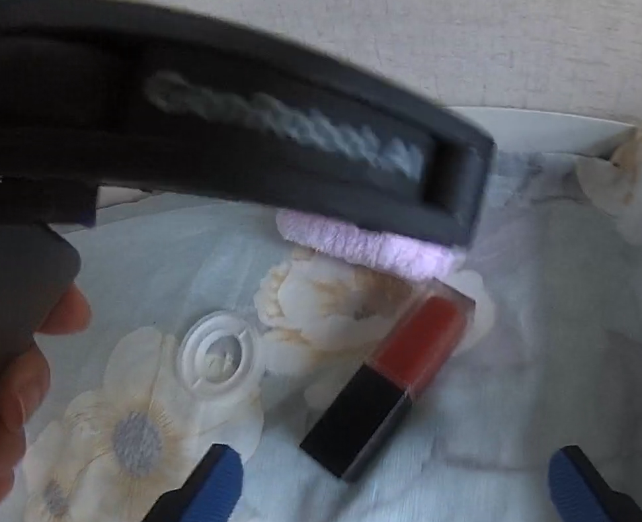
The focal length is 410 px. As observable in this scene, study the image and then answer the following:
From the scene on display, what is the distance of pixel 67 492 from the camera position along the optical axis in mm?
167

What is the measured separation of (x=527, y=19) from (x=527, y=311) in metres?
0.112

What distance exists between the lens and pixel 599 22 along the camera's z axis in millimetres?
103

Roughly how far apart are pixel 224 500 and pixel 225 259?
12.6cm

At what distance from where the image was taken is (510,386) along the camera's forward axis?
12.8 centimetres

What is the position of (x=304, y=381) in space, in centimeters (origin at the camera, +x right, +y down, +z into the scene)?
(-0.7, 4.7, 15.6)

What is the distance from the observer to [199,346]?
0.182m

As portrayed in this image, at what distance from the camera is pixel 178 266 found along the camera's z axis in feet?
0.684

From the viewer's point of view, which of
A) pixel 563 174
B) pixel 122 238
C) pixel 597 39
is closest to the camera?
pixel 597 39

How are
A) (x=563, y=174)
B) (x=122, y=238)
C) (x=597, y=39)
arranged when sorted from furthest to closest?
(x=122, y=238)
(x=563, y=174)
(x=597, y=39)

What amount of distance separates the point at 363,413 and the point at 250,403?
62 mm

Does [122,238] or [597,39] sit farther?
[122,238]

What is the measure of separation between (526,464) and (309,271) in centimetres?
11.8

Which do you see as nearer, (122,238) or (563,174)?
(563,174)

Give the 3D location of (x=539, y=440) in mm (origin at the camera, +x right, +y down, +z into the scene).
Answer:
(74, 61, 115)

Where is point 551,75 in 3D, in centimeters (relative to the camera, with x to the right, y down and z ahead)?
(8.5, -7.7, 12.9)

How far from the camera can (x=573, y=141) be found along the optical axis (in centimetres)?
14.6

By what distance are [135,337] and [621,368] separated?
0.223 metres

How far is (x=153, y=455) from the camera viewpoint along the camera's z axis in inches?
6.43

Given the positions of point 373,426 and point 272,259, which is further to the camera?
point 272,259

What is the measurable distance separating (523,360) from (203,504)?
4.56 inches

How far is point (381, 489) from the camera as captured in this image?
0.421ft

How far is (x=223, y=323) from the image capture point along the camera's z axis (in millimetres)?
184
